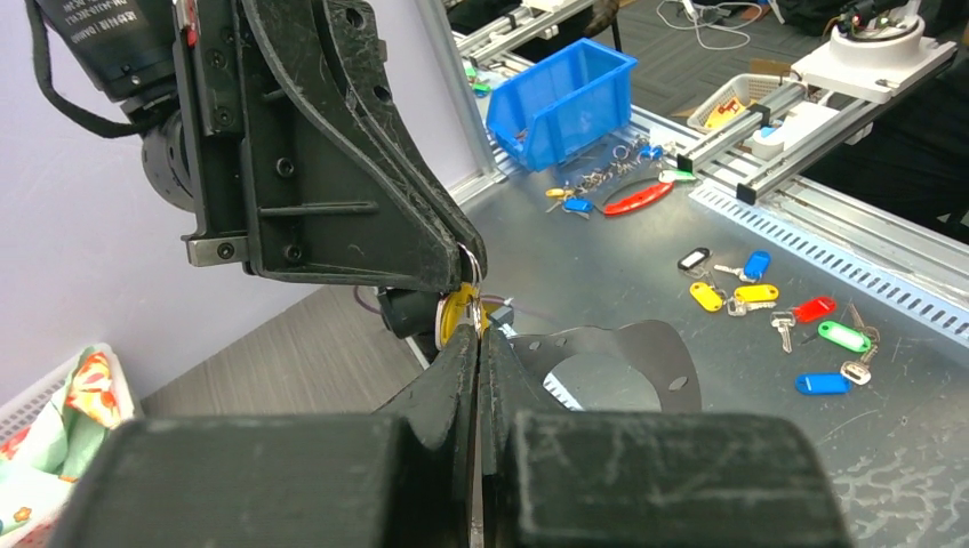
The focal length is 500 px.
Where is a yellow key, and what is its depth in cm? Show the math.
Position in the image: (752, 293)
Edge pixels: (734, 293), (778, 293)
Size in the image = 778 - 734 = 44 px
Real size ≈ 5.0 cm
Distance from the camera = focal length · real size / size in the image = 500 · 5.0 / 44 = 56.8 cm
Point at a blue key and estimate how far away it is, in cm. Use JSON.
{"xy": [816, 383], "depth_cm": 50.4}
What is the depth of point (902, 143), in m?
0.790
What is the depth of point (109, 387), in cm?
66.0
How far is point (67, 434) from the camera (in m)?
0.645
